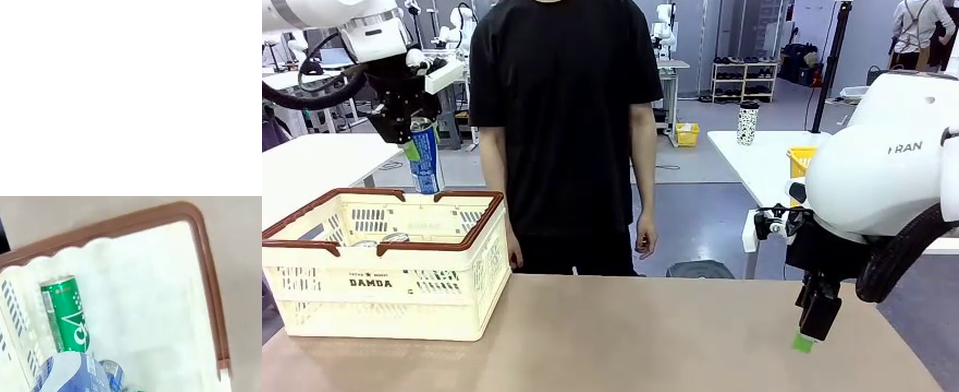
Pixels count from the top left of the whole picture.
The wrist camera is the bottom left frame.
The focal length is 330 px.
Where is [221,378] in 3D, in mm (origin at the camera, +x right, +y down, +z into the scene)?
(84, 73, 286)

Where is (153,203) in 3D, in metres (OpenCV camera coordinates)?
(0.033, -0.125, 0.451)

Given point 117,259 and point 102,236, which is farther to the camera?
point 117,259

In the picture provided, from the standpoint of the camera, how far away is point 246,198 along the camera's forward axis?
1.457 ft

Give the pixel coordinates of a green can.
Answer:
(66, 313)

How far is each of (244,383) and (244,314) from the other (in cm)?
11.3

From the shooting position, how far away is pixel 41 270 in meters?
0.473

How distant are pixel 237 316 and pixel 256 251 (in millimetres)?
100

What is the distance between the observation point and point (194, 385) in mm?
501

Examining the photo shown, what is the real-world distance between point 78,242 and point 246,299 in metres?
0.302

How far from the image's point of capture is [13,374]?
1.249 ft

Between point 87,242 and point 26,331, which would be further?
point 26,331

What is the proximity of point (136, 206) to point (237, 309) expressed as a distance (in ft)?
0.676

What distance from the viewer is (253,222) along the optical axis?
1.477 ft

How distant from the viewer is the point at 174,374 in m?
0.500

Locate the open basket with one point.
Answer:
(205, 300)

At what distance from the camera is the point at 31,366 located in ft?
1.435

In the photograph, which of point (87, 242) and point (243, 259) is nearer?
point (87, 242)

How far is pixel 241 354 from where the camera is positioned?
19.29 inches
